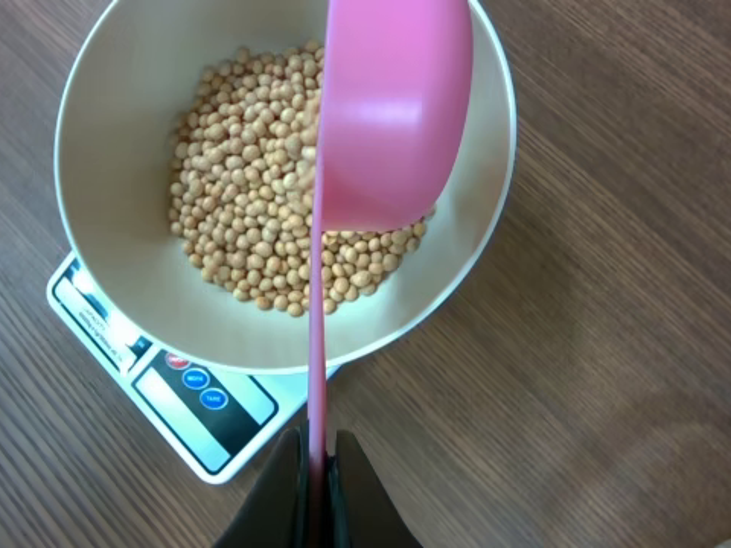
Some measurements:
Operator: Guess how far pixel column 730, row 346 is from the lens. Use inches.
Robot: 10.0 in or so.
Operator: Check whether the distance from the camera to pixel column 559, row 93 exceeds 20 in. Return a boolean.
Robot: false
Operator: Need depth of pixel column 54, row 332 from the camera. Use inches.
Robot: 11.0 in from the camera.
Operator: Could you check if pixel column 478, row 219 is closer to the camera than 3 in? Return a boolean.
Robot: false
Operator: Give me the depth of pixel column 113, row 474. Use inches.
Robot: Its depth is about 10.6 in.
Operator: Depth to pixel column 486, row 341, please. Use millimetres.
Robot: 261 mm from the camera.
